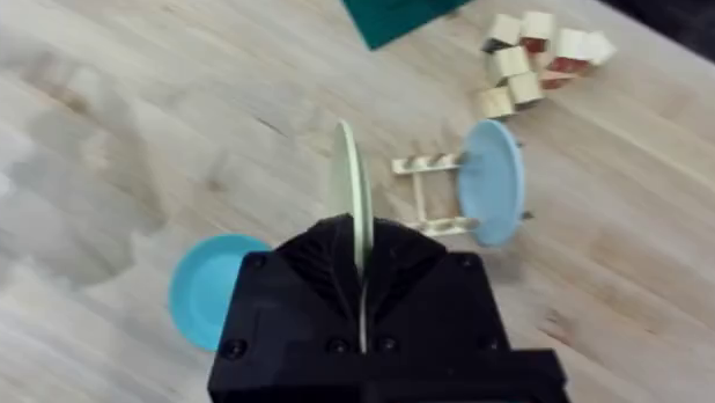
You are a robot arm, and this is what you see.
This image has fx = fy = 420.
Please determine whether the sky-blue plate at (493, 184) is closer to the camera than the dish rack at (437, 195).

Yes

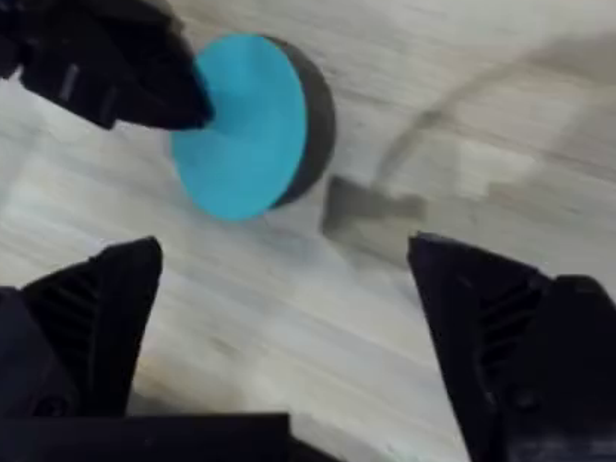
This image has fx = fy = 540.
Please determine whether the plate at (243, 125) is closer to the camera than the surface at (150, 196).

Yes

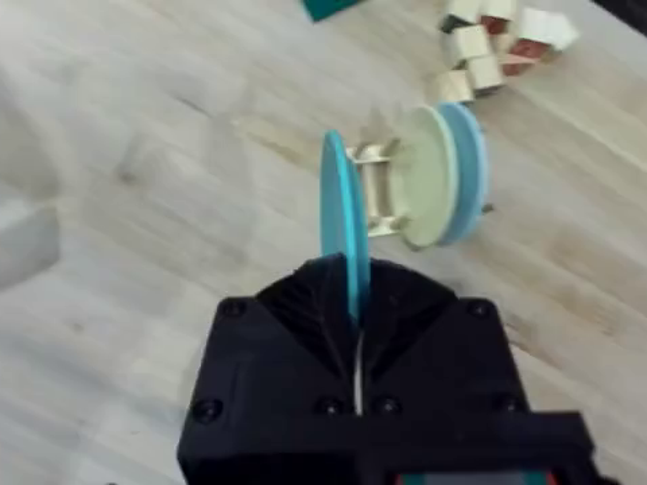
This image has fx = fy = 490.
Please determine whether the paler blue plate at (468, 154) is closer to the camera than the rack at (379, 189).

Yes

